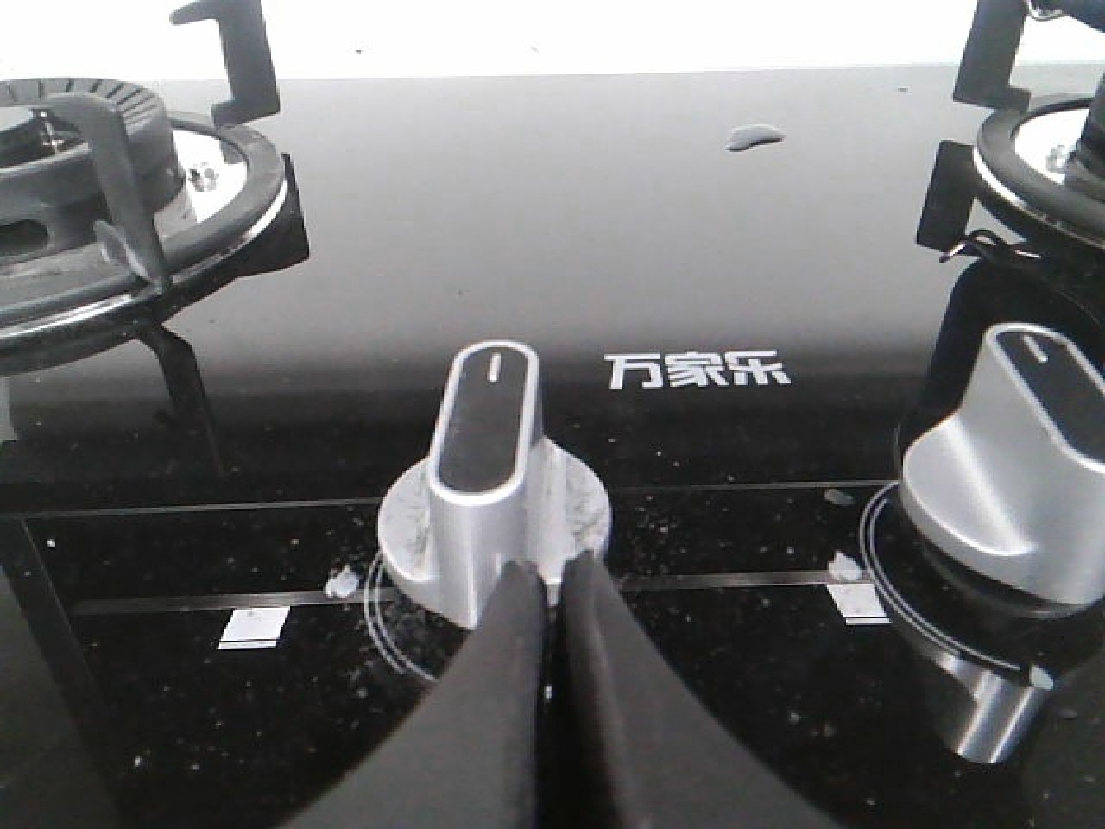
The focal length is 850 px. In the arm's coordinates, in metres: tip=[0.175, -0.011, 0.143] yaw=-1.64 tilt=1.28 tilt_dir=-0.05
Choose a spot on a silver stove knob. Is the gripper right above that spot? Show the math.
Silver stove knob: at (489, 477)
Spot straight below the gripper: (555, 762)
Gap right in the picture ~ -0.009 m
Gap up in the picture ~ 0.022 m
Picture right, in the arm's axes = (cos(yaw), sin(yaw)) = (cos(-1.64), sin(-1.64)) = (-0.069, -0.998)
Picture up, in the arm's axes = (-sin(yaw), cos(yaw)) = (0.998, -0.069)
Move = gap right * picture right + gap up * picture up = -0.009 * (-0.069, -0.998) + 0.022 * (0.998, -0.069) = (0.023, 0.007) m
Goal = tip + move = (0.175, -0.011) + (0.023, 0.007) = (0.198, -0.004) m
Distance to move = sqrt(0.023**2 + 0.007**2) = 0.024 m
Lined up (within 0.02 m)? 0.024 >= 0.02, so no
